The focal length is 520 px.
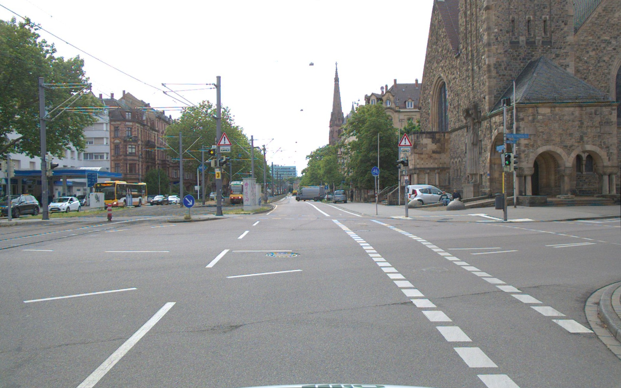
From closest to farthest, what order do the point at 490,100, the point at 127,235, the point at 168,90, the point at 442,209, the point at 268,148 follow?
the point at 127,235 → the point at 168,90 → the point at 442,209 → the point at 490,100 → the point at 268,148

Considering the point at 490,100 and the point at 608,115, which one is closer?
the point at 608,115

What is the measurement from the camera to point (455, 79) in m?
49.6

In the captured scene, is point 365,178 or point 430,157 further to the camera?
point 365,178

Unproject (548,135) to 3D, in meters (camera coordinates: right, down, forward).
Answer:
(16.13, -3.63, 36.19)

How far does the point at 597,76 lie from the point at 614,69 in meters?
1.72

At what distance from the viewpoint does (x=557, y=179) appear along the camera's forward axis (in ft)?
137

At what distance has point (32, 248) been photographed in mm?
13953

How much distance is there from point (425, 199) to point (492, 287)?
36421mm

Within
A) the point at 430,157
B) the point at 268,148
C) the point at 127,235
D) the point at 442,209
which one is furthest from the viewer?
the point at 268,148

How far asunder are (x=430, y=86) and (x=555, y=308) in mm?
54020

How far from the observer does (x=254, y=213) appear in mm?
32232

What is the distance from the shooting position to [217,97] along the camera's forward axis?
29562mm

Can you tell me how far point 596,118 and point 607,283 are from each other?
106 feet

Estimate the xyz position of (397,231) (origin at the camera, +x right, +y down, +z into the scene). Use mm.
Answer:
(2874, 1370, 18432)

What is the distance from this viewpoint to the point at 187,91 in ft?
99.6

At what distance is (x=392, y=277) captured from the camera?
8.91m

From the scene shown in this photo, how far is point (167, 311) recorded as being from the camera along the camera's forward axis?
6582mm

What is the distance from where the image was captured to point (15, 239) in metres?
16.9

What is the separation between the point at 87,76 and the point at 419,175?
38.4 m

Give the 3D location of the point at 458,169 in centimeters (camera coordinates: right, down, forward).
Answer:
(1379, -195, 5043)

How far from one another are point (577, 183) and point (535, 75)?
35.3ft

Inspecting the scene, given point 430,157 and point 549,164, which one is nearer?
point 549,164
